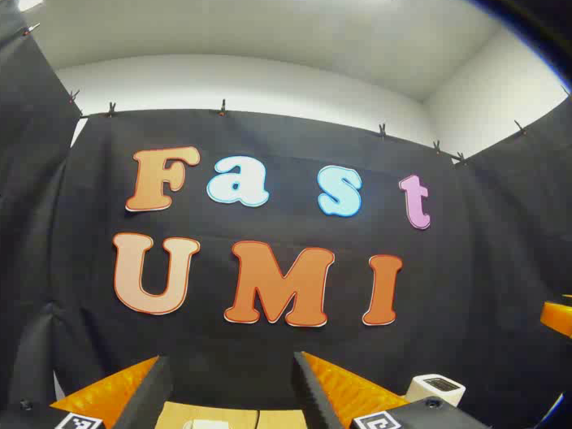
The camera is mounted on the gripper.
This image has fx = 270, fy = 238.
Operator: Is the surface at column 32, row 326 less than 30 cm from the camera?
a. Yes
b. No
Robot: b
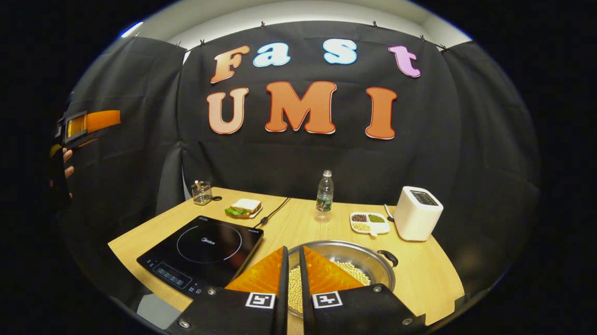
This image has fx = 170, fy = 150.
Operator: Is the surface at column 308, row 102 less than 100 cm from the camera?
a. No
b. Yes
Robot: b
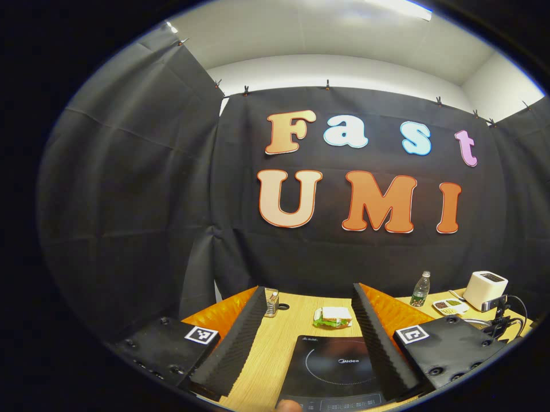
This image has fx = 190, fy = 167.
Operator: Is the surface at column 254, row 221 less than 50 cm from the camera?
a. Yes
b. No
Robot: b
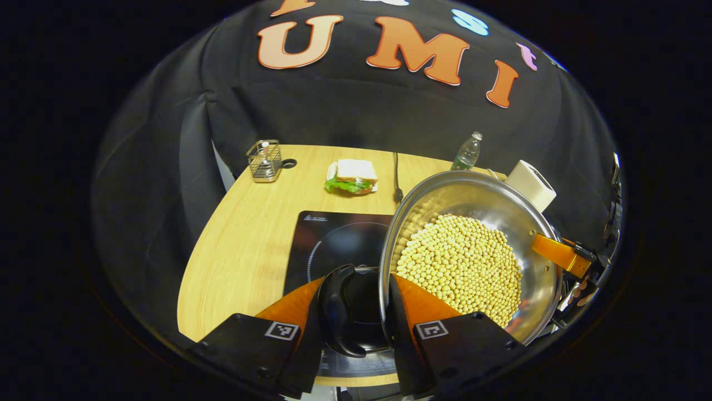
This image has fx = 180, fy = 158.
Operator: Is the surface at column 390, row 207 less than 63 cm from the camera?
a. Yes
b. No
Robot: a
